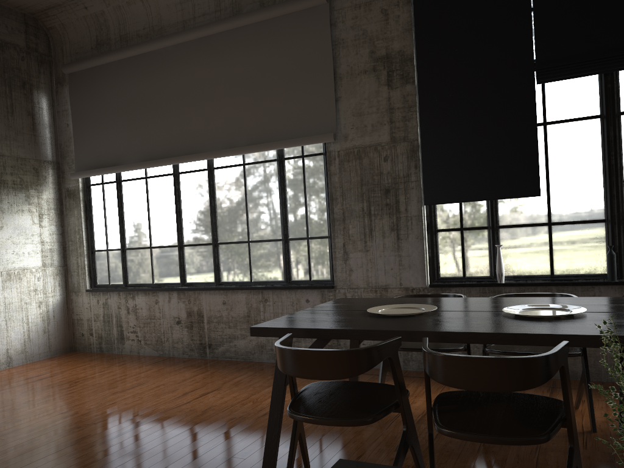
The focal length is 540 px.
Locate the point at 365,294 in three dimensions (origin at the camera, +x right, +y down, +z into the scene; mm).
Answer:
(636, 515, 6444)

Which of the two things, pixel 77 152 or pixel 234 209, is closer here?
pixel 234 209

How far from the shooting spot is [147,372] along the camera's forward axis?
274 inches

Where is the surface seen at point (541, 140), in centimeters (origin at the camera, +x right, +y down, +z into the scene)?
(238, -115, 560)

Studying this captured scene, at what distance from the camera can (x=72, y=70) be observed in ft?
27.1

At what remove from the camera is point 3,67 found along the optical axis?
7.84m

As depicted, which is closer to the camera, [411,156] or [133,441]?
[133,441]

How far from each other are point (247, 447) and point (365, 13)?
4891mm

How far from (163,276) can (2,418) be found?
119 inches

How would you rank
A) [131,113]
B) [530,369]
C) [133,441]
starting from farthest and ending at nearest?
[131,113]
[133,441]
[530,369]

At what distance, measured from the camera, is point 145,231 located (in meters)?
8.05

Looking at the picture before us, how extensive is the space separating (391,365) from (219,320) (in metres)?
4.61

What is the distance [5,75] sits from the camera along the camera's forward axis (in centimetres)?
786

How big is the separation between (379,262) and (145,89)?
4.25m

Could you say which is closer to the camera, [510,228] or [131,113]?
[510,228]

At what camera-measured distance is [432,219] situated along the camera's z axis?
6.11m

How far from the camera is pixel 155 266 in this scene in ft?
26.3

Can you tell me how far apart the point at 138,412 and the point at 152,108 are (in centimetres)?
440

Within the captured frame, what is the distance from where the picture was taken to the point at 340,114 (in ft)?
21.2

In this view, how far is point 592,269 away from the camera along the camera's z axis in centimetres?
546

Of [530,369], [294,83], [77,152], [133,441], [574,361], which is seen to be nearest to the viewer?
[530,369]

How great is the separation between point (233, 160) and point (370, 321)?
4.20 m

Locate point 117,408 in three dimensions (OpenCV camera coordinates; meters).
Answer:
(-1.96, 1.59, 5.45)
